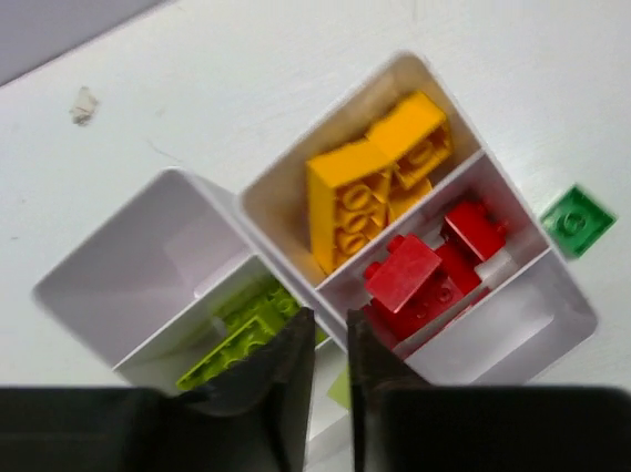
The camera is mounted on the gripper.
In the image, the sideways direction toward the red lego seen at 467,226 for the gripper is right.
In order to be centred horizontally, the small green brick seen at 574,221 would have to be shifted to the left.
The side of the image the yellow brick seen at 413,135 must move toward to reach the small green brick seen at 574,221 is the right.
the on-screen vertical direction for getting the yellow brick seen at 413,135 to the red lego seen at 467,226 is down
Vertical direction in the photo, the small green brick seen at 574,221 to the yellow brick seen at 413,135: up.
